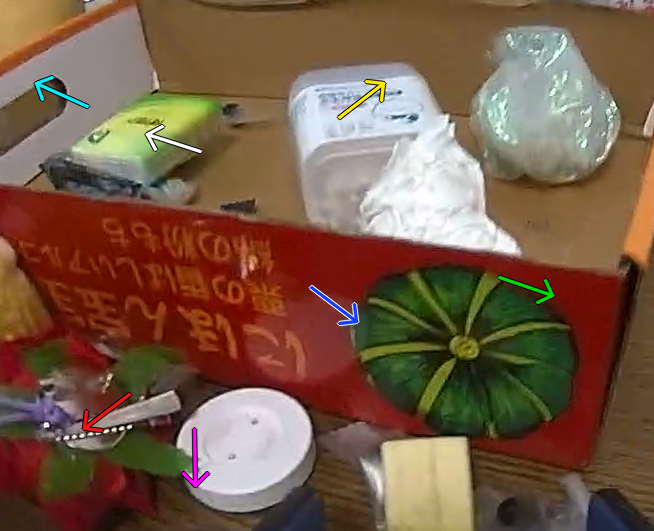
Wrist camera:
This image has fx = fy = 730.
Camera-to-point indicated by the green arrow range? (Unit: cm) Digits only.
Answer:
15.7
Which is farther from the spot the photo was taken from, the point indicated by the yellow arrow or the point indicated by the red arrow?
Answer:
point indicated by the yellow arrow
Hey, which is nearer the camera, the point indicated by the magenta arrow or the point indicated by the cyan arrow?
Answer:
point indicated by the magenta arrow
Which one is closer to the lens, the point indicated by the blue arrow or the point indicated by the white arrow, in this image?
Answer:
point indicated by the blue arrow
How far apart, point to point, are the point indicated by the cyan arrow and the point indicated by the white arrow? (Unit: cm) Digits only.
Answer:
10.4
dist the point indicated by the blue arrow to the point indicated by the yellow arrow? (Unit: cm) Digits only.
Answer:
16.3
